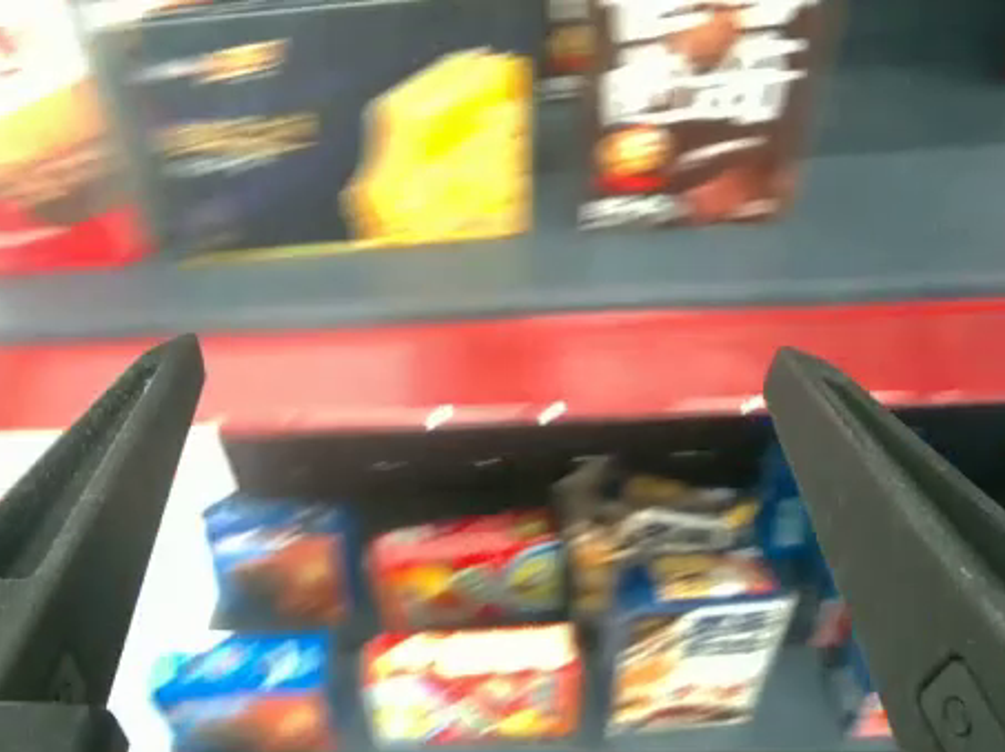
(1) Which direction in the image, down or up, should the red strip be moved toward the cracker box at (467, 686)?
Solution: down
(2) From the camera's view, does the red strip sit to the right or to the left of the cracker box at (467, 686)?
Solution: right
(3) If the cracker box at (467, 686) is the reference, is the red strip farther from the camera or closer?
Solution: closer
